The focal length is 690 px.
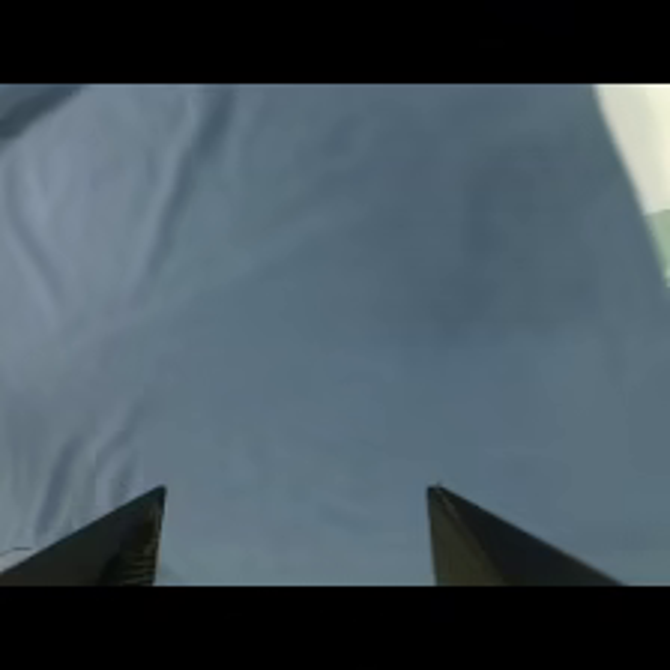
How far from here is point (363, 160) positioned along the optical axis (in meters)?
0.27

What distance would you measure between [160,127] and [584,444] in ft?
0.81

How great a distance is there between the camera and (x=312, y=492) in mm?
323

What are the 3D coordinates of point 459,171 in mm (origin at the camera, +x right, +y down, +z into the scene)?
(60, -71, 244)

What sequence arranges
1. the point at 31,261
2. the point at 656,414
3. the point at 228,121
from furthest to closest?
the point at 31,261 → the point at 228,121 → the point at 656,414

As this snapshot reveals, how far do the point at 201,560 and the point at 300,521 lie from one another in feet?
0.28

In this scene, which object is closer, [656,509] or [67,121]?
[656,509]

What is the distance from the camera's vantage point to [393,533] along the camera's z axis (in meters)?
0.29

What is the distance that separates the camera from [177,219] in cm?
34.9

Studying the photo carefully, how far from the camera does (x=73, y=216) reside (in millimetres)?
410

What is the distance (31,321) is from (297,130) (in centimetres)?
24.8

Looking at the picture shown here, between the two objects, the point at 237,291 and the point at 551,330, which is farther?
the point at 237,291

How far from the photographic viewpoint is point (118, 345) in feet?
1.34

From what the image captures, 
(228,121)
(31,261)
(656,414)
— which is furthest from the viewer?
(31,261)

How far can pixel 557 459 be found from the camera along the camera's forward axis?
240 mm

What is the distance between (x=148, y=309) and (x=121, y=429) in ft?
0.28

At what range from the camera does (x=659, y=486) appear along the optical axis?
0.22 m

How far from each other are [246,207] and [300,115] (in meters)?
0.05

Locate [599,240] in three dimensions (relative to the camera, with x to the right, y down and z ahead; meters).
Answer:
(0.098, -0.042, 0.218)

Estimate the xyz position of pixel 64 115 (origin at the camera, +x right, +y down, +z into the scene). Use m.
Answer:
(-0.129, -0.147, 0.392)

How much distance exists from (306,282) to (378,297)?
38 millimetres

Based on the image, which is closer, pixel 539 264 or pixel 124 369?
pixel 539 264

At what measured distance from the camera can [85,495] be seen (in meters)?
0.46
